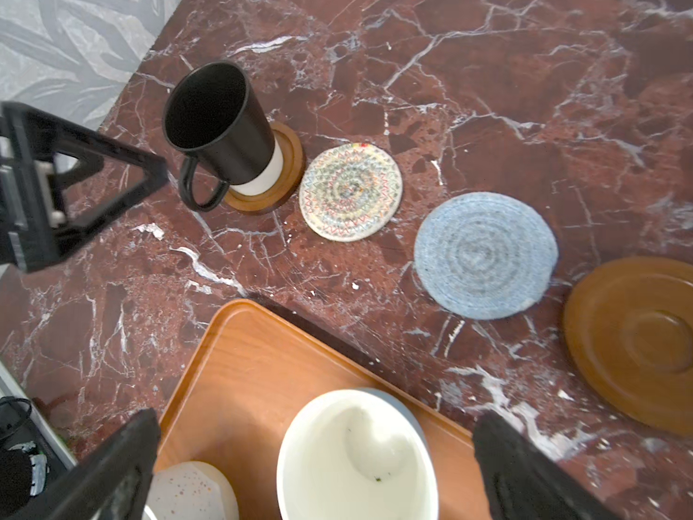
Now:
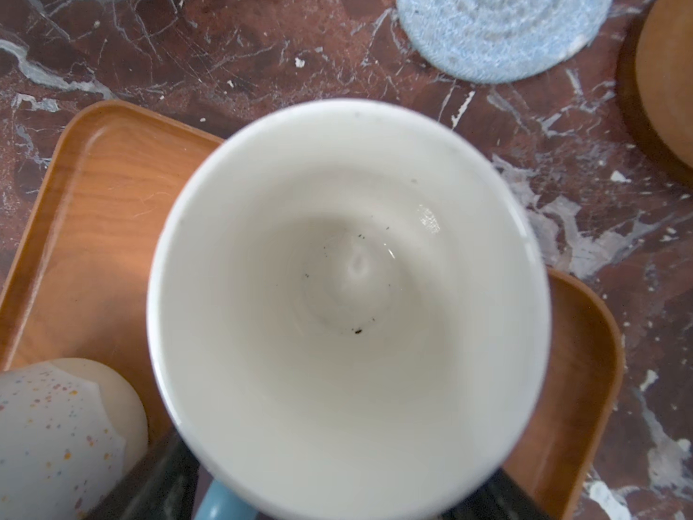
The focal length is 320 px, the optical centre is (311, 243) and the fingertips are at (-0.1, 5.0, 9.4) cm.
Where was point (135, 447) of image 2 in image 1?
out of view
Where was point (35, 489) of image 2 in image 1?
out of view
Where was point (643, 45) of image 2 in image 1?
[568, 312]
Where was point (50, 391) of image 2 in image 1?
[199, 486]
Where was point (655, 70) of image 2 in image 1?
[577, 330]
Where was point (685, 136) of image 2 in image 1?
[601, 378]
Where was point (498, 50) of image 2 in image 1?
[477, 300]
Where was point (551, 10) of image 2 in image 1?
[510, 280]
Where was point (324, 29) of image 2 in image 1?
[371, 268]
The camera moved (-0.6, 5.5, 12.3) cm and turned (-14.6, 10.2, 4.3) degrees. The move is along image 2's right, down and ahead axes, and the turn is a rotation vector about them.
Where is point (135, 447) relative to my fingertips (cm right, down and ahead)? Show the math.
In image 1: out of view, so can't triangulate
Estimated depth ≈ 15.9 cm
Right of the camera ≈ -8.7 cm
Down from the camera ≈ 9.5 cm
Offset = (right, down, depth) − fingertips = (-8.7, 9.5, 15.9) − (-0.1, 5.0, 9.4) = (-8.6, 4.5, 6.5) cm
Between the fingers? no
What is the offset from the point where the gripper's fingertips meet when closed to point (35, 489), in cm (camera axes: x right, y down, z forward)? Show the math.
In image 1: out of view, so can't triangulate
Estimated depth ≈ 11.1 cm
Right of the camera ≈ -9.6 cm
Down from the camera ≈ 8.0 cm
Offset = (right, down, depth) − fingertips = (-9.6, 8.0, 11.1) − (-0.1, 5.0, 9.4) = (-9.5, 3.0, 1.7) cm
Between the fingers? no
